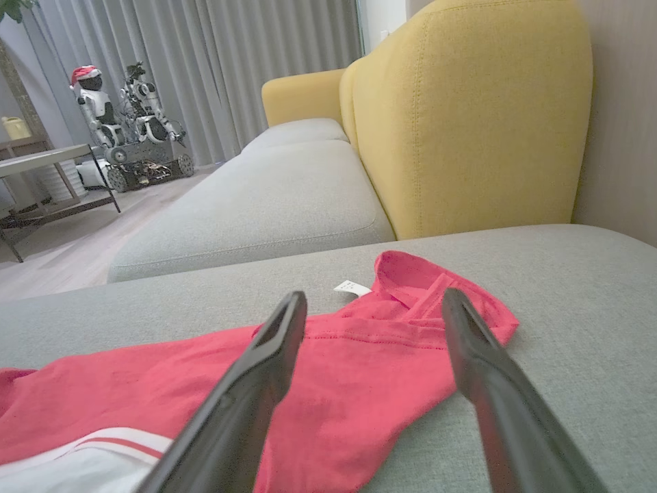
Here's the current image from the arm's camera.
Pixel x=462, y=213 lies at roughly 55 centimetres from the camera.
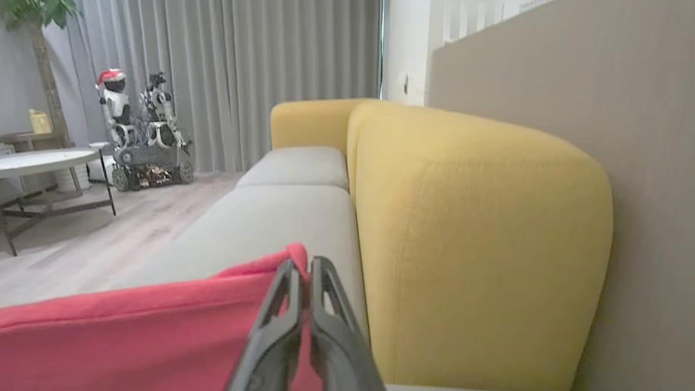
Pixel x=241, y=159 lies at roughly 379 centimetres from the camera.
